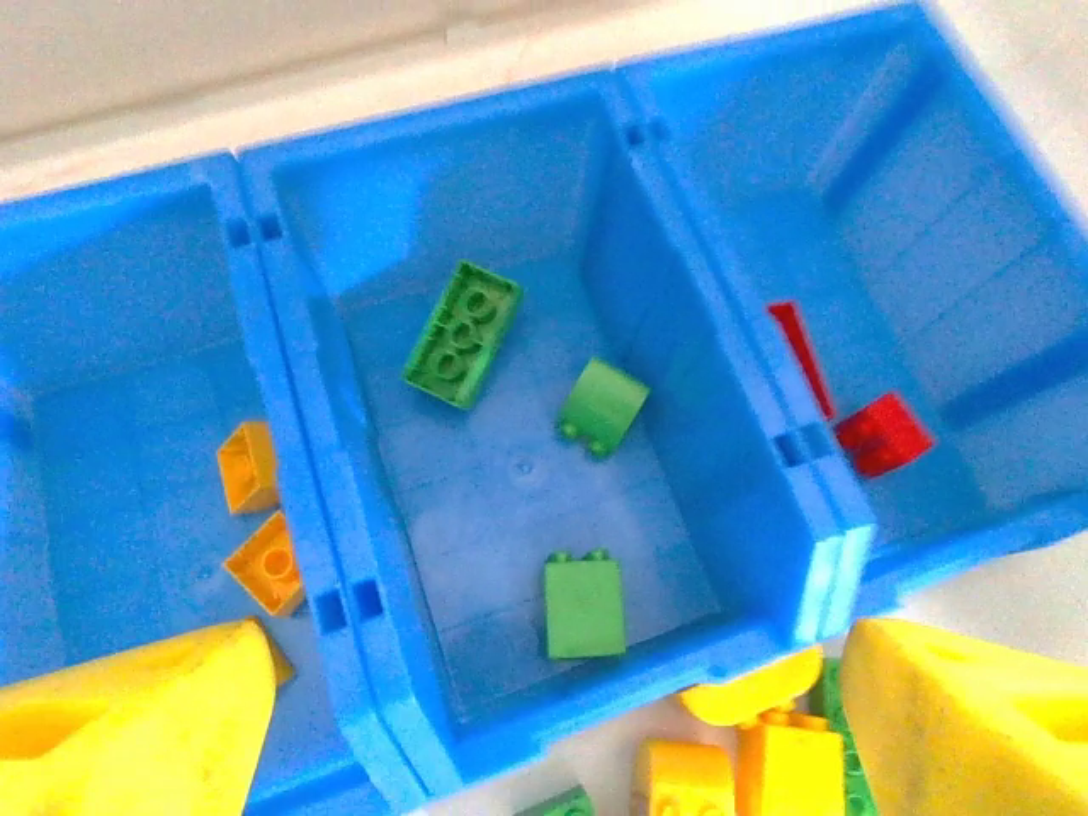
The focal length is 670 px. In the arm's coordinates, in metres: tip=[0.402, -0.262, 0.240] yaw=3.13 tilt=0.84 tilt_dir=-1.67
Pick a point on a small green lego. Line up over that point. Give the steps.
Small green lego: at (583, 590)
Where the gripper would land: (509, 672)
Error right in the picture ≈ 0.030 m
Error up in the picture ≈ 0.031 m
Picture right, in the arm's axes = (cos(yaw), sin(yaw)) = (cos(3.13), sin(3.13)) = (-1.000, 0.012)
Picture up, in the arm's axes = (-sin(yaw), cos(yaw)) = (-0.012, -1.000)
Move = error right × picture right + error up × picture up = 0.030 × (-1.000, 0.012) + 0.031 × (-0.012, -1.000) = (-0.030, -0.031) m
Target = tip + move = (0.402, -0.262) + (-0.030, -0.031) = (0.372, -0.293) m
Length of the move = √((-0.030)² + (-0.031)²) = 0.043 m
Lined up before moving (within 0.02 m)? 0.043 ≥ 0.02, so no
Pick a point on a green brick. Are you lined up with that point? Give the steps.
Green brick: at (463, 335)
Where the gripper would land: (509, 672)
Error right in the picture ≈ -0.025 m
Error up in the picture ≈ 0.152 m
Picture right, in the arm's axes = (cos(yaw), sin(yaw)) = (cos(3.13), sin(3.13)) = (-1.000, 0.012)
Picture up, in the arm's axes = (-sin(yaw), cos(yaw)) = (-0.012, -1.000)
Move = error right × picture right + error up × picture up = -0.025 × (-1.000, 0.012) + 0.152 × (-0.012, -1.000) = (0.023, -0.152) m
Target = tip + move = (0.402, -0.262) + (0.023, -0.152) = (0.425, -0.414) m
Length of the move = √(0.023² + (-0.152)²) = 0.154 m
Lined up (within 0.02 m)? 0.154 ≥ 0.02, so no
